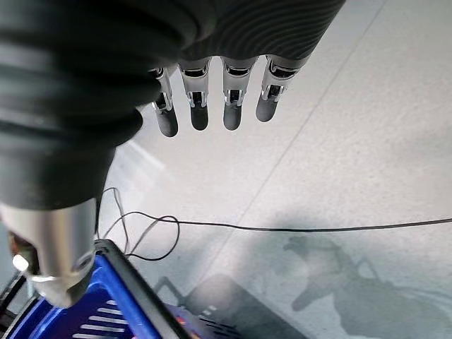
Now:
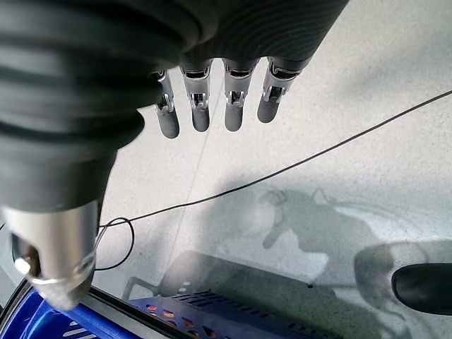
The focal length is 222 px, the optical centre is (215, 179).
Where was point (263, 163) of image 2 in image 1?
[333, 212]
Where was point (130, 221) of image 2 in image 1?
[179, 223]
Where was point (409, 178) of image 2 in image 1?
out of view
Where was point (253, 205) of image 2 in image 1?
[309, 254]
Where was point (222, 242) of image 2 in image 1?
[262, 281]
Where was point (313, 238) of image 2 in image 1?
[374, 321]
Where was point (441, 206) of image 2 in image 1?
out of view
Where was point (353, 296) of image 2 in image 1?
out of view
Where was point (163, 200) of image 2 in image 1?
[215, 215]
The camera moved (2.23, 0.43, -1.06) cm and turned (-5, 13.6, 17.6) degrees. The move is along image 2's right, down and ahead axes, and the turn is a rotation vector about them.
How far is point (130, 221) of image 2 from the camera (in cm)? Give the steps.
Match in image 1: (179, 223)
Lens distortion: small
Corrected for the turn = (179, 223) rotated by (5, -13.6, -17.6) degrees = (137, 223)
Shift in x = 137 - 130 = 7 px, too small to triangulate
Estimated depth ≈ 66.0 cm
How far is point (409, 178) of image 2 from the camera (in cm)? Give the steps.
Match in image 1: out of view, so can't triangulate
Estimated depth ≈ 41.4 cm
